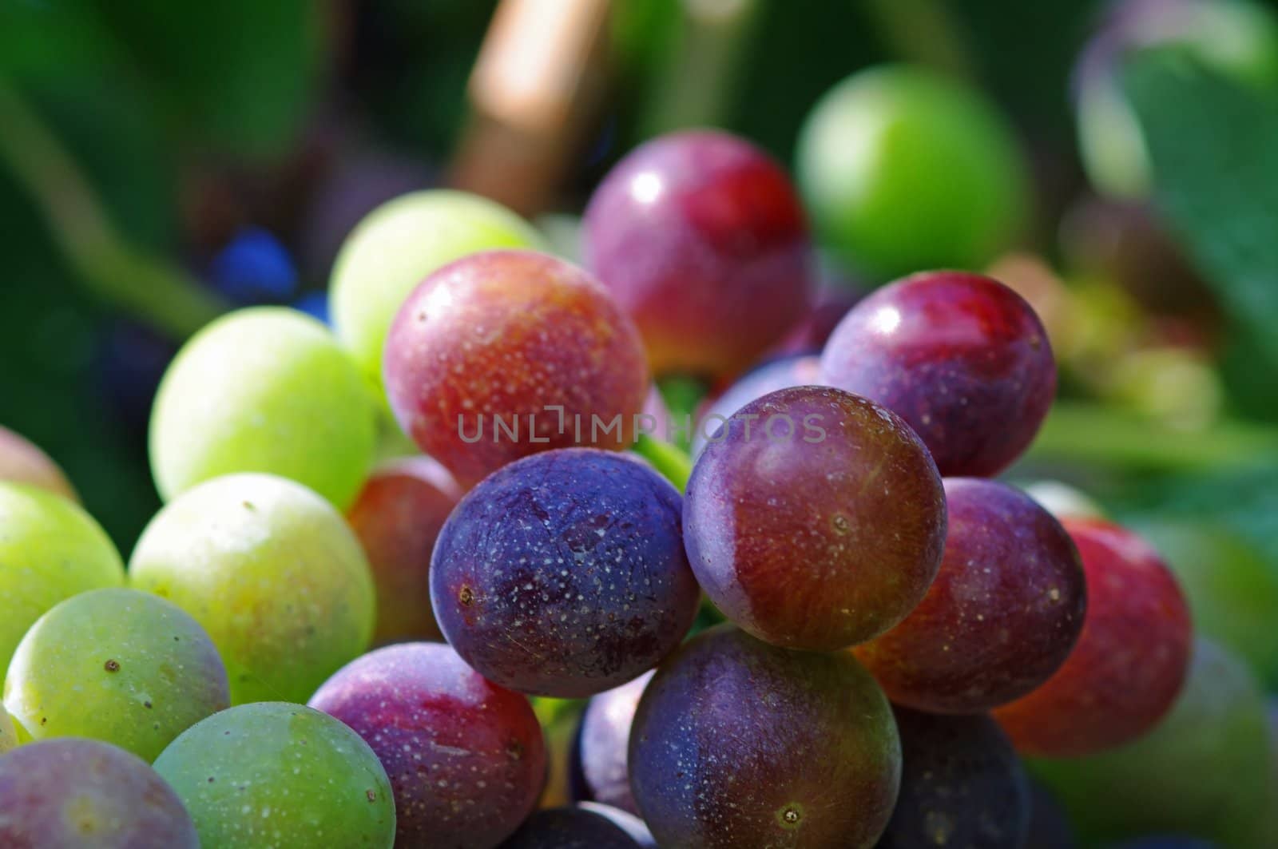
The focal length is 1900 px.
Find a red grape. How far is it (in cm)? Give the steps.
Position in the image: (564, 574)
Edges: (436, 612), (681, 536)
Apparent size = sqrt((681 - 436)**2 + (612 - 536)**2) = 257 px
Physical size ~ 1.5 cm
Distance = focal length * physical size / apparent size = 1900 * 1.5 / 257 = 11.1 cm
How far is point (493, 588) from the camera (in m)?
0.111
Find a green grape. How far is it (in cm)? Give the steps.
Position in the image: (262, 582)
Edges: (170, 502), (351, 659)
Apparent size = sqrt((351 - 170)**2 + (659 - 502)**2) = 240 px
Physical size ~ 1.5 cm
Distance = focal length * physical size / apparent size = 1900 * 1.5 / 240 = 11.9 cm
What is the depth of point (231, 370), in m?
0.132
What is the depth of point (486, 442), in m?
0.125
